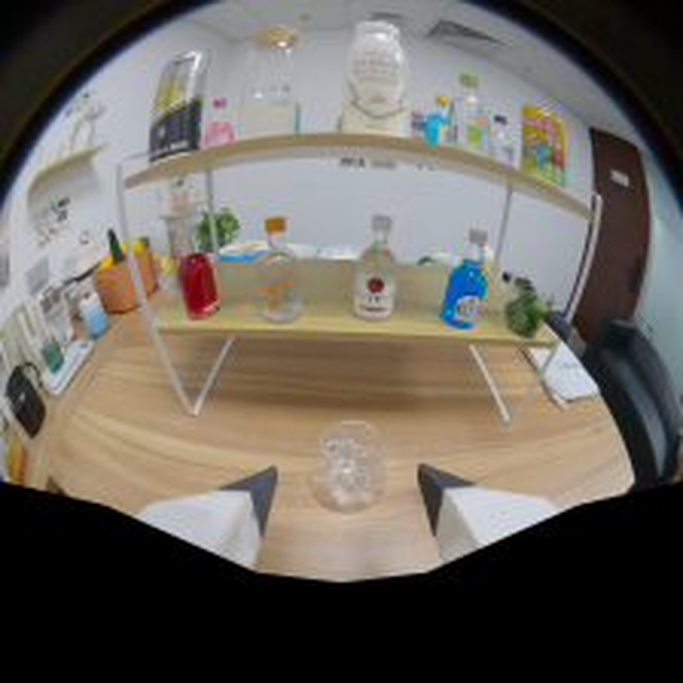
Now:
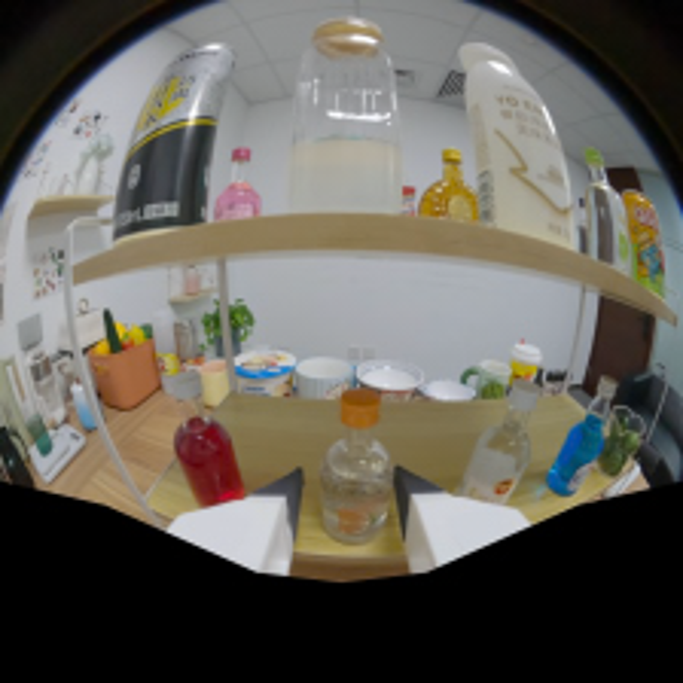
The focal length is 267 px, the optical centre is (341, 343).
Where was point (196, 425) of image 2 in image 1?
[191, 255]
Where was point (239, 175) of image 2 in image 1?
[218, 116]
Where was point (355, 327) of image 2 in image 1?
[337, 229]
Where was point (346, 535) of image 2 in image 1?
[273, 311]
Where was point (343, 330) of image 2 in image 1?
[325, 232]
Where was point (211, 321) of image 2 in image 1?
[200, 230]
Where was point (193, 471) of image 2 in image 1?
[188, 281]
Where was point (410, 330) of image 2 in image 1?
[390, 233]
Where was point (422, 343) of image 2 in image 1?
[402, 245]
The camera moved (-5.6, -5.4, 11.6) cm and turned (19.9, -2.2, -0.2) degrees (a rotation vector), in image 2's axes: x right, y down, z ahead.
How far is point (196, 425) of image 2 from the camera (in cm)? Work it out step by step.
In image 1: (191, 255)
Lens distortion: too large to triangulate
Estimated depth ≈ 13.1 cm
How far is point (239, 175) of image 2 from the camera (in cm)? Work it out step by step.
In image 1: (218, 116)
Lens distortion: too large to triangulate
Estimated depth ≈ 19.3 cm
